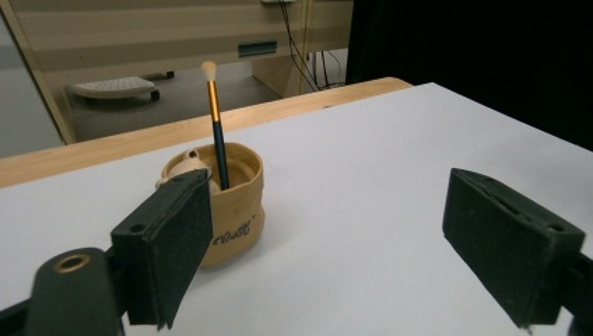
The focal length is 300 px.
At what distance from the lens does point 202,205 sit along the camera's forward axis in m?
0.086

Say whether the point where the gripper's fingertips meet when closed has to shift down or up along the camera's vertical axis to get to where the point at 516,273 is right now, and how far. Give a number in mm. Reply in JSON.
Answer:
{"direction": "down", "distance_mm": 16}

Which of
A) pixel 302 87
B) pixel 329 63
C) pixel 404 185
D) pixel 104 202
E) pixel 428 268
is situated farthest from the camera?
pixel 329 63

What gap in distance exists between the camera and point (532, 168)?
406 mm

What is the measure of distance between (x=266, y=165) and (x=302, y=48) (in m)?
1.446

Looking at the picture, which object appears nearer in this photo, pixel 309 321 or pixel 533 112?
pixel 309 321

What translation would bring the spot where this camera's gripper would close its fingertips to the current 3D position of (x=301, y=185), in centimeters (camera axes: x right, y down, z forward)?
(-0.5, 1.2, 23.2)

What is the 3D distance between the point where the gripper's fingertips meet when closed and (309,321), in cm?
15.1

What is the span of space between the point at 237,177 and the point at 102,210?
14.1 centimetres

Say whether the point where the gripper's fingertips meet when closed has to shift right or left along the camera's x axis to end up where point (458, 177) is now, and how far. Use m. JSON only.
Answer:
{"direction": "right", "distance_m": 0.037}

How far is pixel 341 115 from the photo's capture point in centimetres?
49.3

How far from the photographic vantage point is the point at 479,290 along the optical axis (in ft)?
0.828

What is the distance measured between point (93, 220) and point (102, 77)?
46.80 inches

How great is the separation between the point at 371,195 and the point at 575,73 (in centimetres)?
108.5

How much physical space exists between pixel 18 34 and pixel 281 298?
1.319 m

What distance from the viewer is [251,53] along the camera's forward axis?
151.7cm

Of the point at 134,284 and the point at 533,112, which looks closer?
the point at 134,284

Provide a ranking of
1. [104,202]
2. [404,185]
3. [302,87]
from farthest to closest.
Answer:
[302,87] > [404,185] > [104,202]

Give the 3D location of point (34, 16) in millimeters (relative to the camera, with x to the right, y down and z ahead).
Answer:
(-879, -509, 1011)

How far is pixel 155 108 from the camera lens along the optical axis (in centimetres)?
170.3

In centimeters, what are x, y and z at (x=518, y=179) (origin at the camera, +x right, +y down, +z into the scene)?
(28.1, 1.5, 38.3)

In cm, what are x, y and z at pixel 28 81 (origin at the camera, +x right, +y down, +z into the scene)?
(-94.7, -30.5, 106.4)

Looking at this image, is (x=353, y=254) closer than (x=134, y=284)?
No

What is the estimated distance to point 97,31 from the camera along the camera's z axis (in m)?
1.127

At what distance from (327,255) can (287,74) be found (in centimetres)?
165.3

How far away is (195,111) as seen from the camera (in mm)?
1706

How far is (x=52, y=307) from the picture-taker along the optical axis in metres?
0.049
